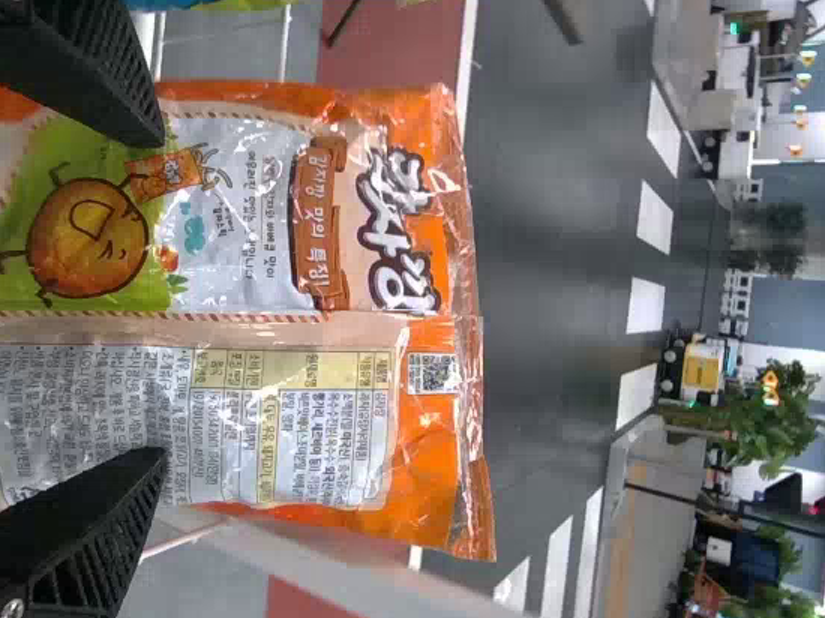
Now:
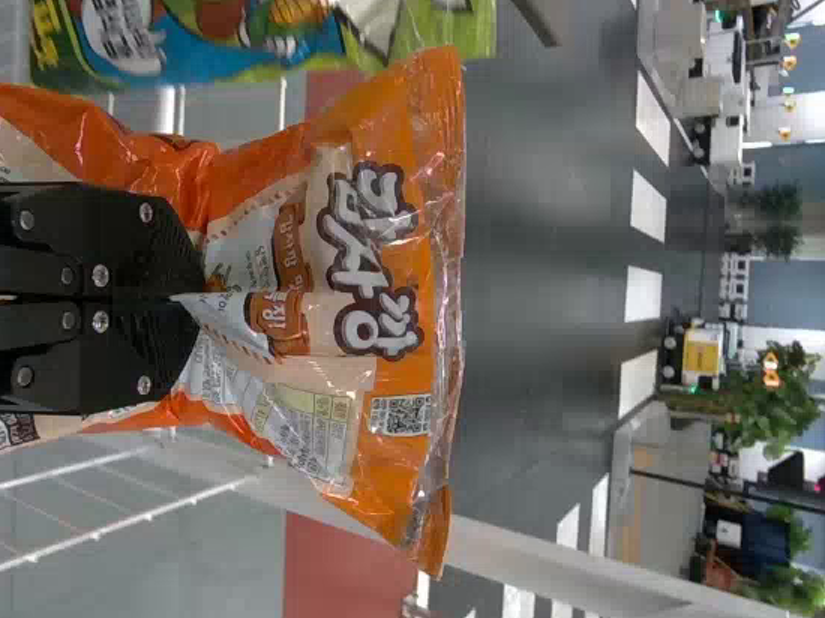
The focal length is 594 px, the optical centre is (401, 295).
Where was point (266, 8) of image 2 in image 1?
out of view
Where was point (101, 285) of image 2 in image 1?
moved
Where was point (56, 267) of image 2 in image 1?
out of view
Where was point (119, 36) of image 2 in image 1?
out of view
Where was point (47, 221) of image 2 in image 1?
moved
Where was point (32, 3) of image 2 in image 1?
out of view
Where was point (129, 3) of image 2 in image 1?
out of view
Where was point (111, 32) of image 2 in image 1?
out of view
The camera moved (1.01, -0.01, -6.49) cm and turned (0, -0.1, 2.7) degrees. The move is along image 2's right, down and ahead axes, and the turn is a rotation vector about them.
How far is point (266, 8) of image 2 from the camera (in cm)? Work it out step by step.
Match in image 1: out of view, so can't triangulate
Depth ~ 23.8 cm
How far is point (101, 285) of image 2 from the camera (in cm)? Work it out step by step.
Match in image 1: it moved, so can't triangulate
Depth ~ 13.5 cm
